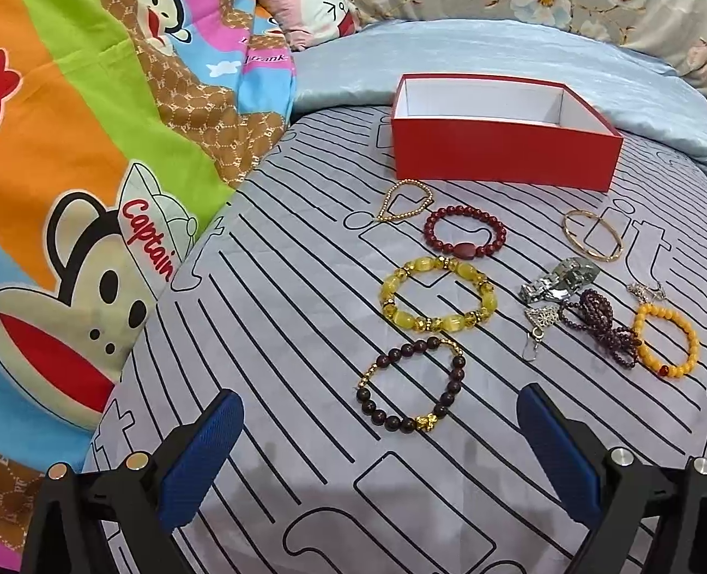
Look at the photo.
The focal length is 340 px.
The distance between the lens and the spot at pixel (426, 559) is 11.8cm.
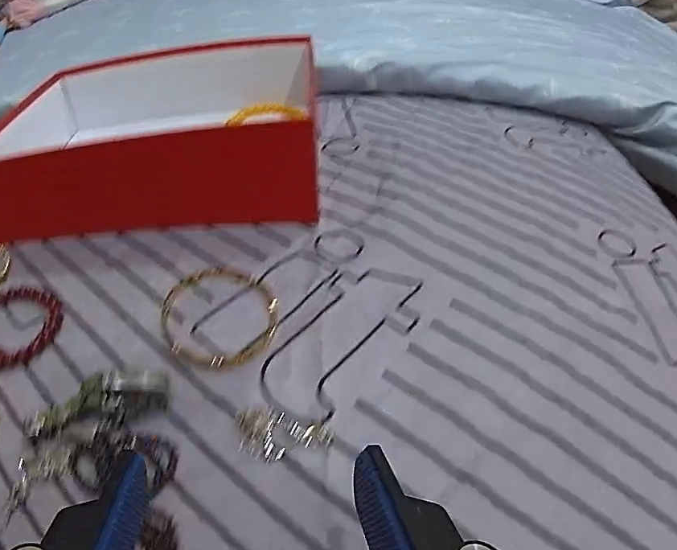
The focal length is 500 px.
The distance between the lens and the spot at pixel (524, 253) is 27.0cm.
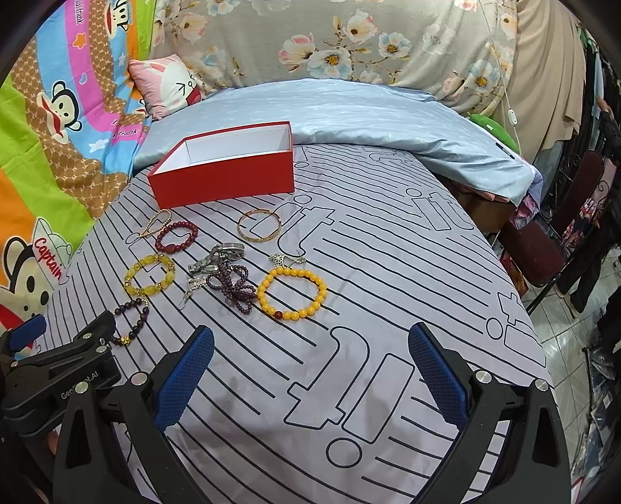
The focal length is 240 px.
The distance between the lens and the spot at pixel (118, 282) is 23.5cm.
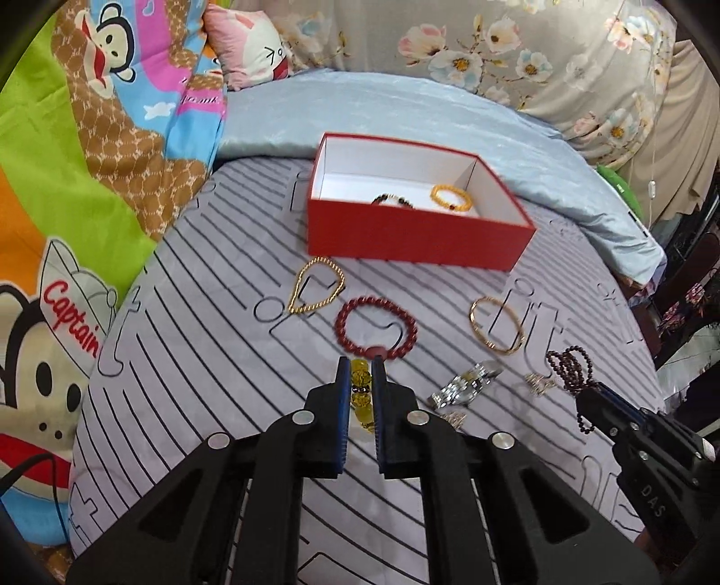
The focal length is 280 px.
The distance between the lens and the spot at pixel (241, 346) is 19.5cm.
